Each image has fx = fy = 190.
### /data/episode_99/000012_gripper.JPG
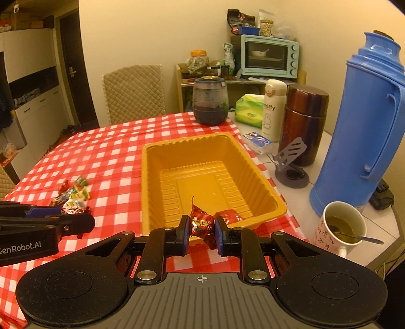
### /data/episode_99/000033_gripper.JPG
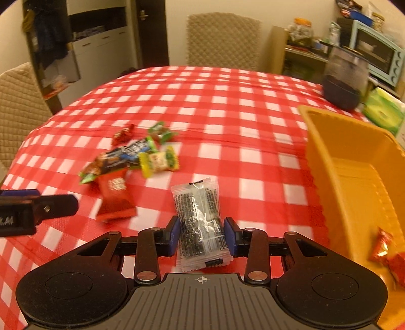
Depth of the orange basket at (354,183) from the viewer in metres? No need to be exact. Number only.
0.21
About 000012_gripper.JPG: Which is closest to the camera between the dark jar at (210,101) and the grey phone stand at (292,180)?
grey phone stand
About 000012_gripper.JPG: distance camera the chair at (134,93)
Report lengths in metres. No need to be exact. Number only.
1.15
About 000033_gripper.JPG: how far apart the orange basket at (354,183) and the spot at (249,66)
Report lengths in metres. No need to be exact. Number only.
0.98
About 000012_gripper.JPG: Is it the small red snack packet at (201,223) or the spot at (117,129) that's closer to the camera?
small red snack packet at (201,223)
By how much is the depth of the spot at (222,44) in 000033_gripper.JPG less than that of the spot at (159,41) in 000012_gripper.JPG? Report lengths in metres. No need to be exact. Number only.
0.24
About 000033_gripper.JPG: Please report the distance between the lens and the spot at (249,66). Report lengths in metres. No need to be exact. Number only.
0.95
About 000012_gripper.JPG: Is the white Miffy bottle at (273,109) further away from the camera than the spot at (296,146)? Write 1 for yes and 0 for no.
1
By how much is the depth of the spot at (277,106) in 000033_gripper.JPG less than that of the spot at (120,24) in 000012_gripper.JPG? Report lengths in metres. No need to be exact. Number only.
0.64
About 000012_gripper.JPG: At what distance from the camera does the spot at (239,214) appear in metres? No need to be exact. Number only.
0.34
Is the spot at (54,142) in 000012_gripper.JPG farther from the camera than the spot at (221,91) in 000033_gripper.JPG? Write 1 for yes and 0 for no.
1
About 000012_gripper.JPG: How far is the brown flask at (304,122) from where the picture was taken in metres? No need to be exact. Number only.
0.38
